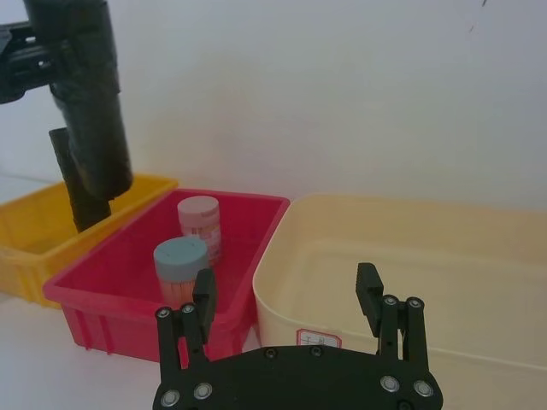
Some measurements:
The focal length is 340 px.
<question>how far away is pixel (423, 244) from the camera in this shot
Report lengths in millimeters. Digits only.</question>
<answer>444</answer>
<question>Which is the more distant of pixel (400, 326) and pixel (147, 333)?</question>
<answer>pixel (147, 333)</answer>
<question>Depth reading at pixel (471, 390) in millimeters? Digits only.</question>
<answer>216</answer>
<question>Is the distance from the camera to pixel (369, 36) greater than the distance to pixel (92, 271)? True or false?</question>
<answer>True.</answer>
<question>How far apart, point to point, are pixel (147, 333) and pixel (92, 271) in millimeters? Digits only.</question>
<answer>100</answer>
